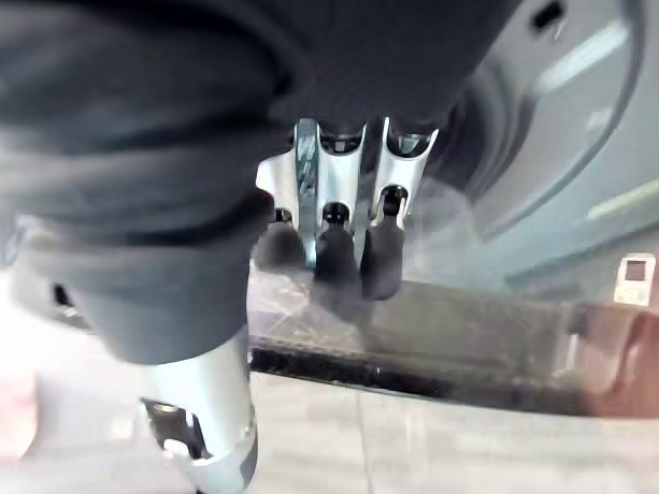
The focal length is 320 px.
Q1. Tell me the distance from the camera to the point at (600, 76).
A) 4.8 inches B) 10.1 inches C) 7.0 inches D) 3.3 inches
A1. C) 7.0 inches

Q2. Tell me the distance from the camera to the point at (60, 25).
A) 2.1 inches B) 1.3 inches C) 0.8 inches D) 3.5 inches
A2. B) 1.3 inches

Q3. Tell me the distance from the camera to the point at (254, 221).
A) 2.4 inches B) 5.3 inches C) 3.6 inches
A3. A) 2.4 inches

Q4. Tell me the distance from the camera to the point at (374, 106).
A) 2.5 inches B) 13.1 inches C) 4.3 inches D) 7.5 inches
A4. A) 2.5 inches

